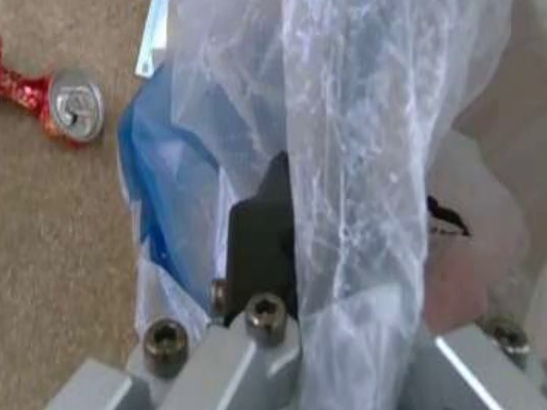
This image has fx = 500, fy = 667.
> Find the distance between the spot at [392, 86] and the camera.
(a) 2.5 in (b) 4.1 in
b
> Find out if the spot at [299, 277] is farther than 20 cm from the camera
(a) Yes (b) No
b
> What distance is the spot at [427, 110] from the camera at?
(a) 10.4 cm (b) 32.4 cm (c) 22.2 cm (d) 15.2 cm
a
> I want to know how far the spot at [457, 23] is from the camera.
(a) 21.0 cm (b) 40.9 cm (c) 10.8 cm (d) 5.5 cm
c
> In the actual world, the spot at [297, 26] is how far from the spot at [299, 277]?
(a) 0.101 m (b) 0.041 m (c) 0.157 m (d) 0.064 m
b
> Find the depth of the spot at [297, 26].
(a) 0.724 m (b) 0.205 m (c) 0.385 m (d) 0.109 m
d
